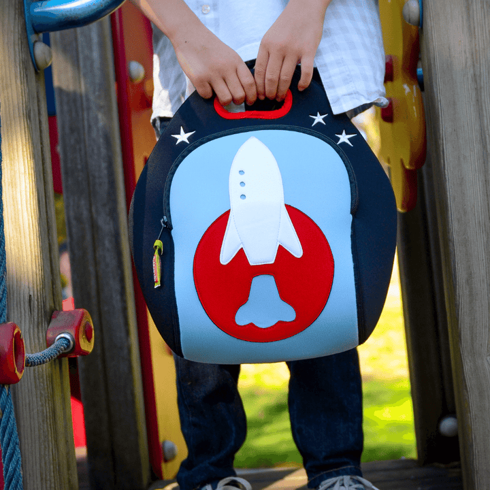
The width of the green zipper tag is 9mm.
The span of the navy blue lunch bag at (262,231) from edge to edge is 307mm.
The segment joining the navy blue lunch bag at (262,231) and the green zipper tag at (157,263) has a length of 132mm.
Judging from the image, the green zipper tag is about 55mm long.
